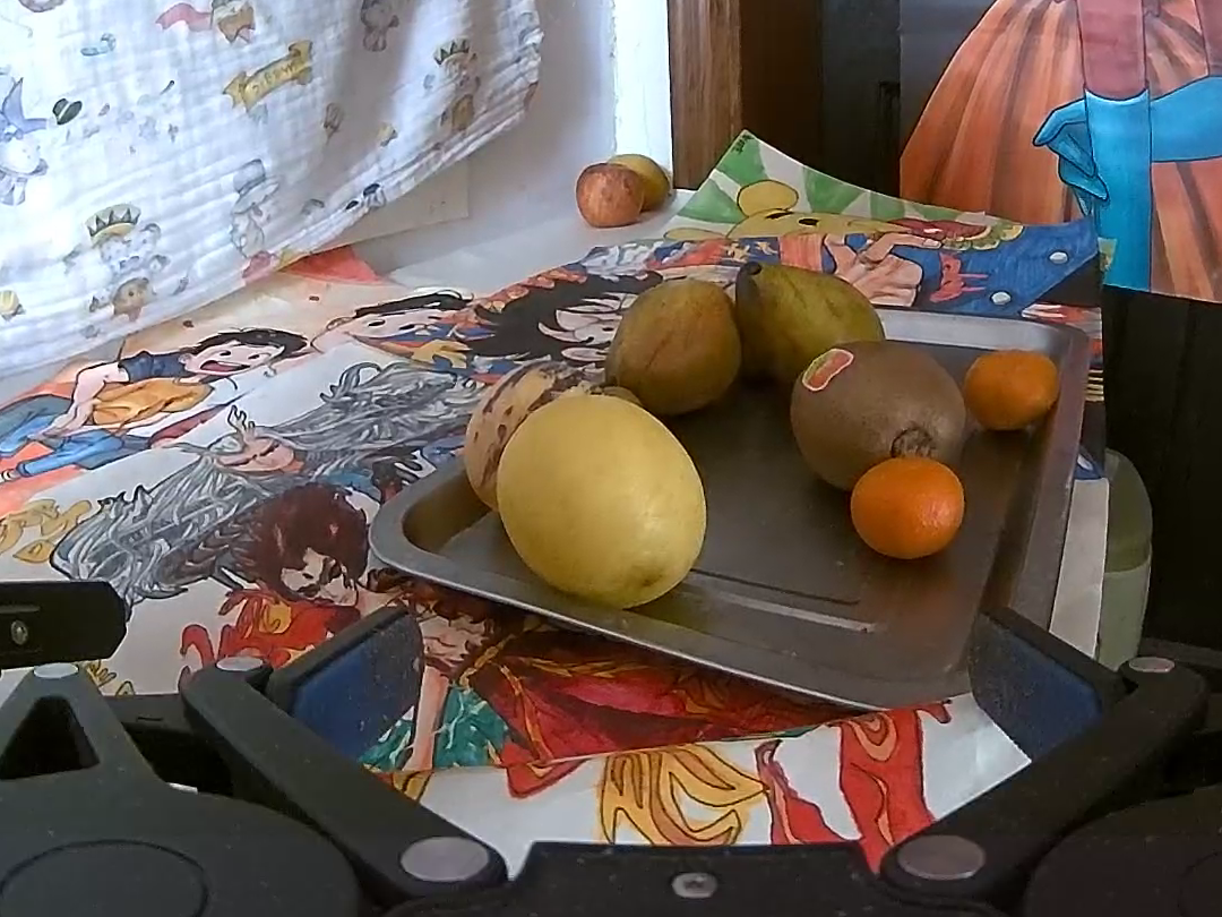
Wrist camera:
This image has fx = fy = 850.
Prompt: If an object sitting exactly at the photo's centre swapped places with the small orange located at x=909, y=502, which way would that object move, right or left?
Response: right

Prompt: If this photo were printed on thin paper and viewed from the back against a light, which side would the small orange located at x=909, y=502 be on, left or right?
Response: left

